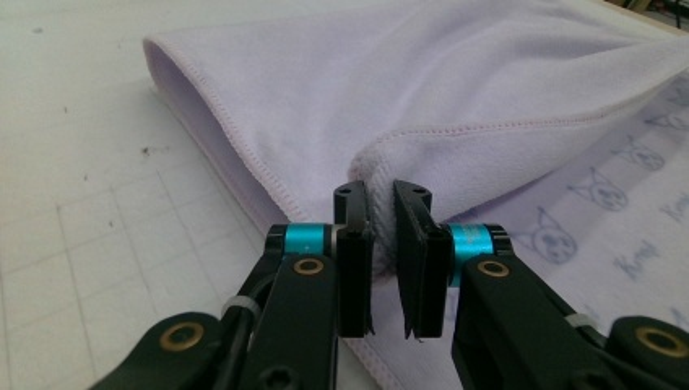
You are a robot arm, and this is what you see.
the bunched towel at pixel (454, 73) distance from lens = 22.8 centimetres
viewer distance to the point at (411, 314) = 8.1 centimetres
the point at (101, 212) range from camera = 14.5 centimetres
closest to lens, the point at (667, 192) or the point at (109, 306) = the point at (109, 306)
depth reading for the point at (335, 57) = 22.3 centimetres
